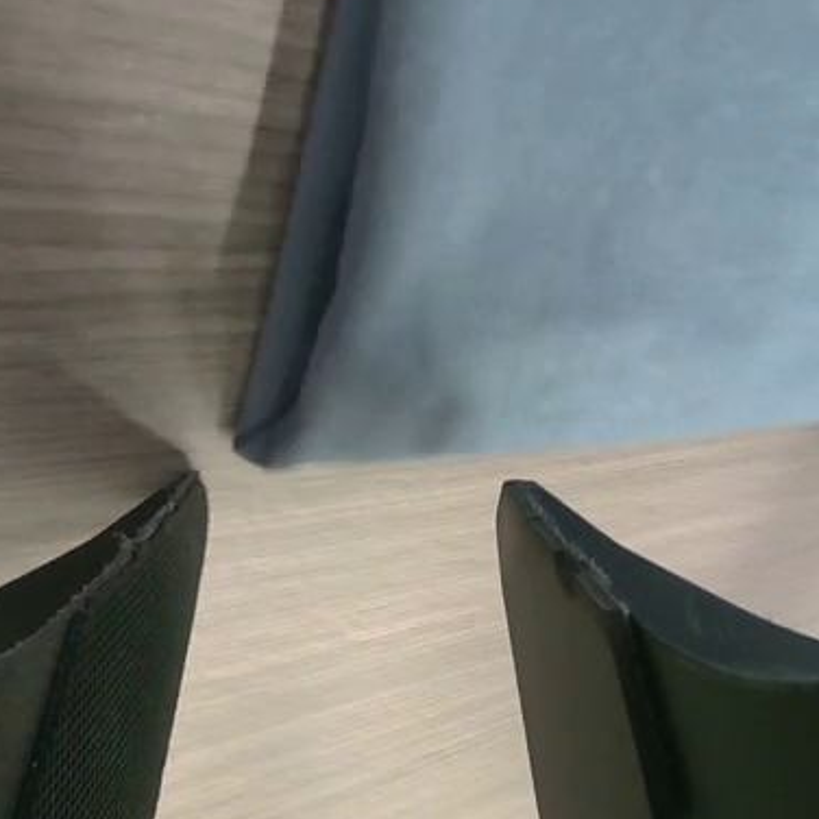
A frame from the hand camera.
Question: Do you know how far the fingertips are from the blue-grey cloth at (682, 153)? A rough figure will do.
Answer: 3 inches

